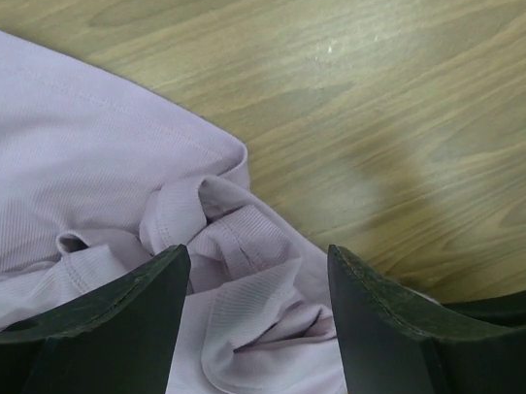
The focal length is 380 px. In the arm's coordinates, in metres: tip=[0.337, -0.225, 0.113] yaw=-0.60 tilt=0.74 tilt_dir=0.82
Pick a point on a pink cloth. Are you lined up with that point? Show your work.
Pink cloth: at (87, 175)
Going straight down, the gripper lands at: (246, 220)
Offset right in the picture: about -0.092 m
Offset up in the picture: about 0.026 m
Picture right, in the arm's axes = (cos(yaw), sin(yaw)) = (cos(-0.60), sin(-0.60)) = (0.825, -0.565)
Picture up, in the arm's axes = (-sin(yaw), cos(yaw)) = (0.565, 0.825)
Move = offset right * picture right + offset up * picture up = -0.092 * (0.825, -0.565) + 0.026 * (0.565, 0.825) = (-0.061, 0.073) m
Goal = tip + move = (0.337, -0.225) + (-0.061, 0.073) = (0.276, -0.152) m
Length of the move = sqrt((-0.061)^2 + 0.073^2) = 0.095 m
Lined up (within 0.02 m)? 0.095 >= 0.02, so no
